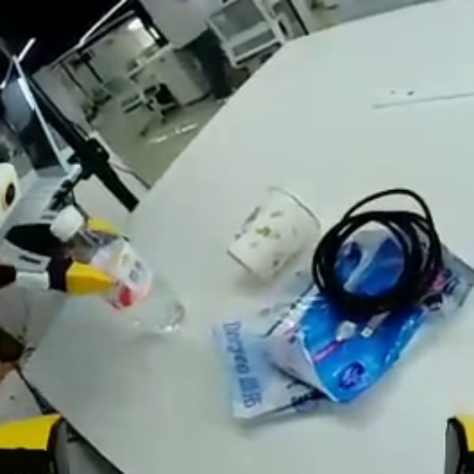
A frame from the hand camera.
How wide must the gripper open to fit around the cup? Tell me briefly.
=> Width-wise, the cup comes in at 8.2 cm.
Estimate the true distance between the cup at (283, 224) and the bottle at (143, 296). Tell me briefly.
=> The distance of the cup at (283, 224) from the bottle at (143, 296) is about 15.5 cm.
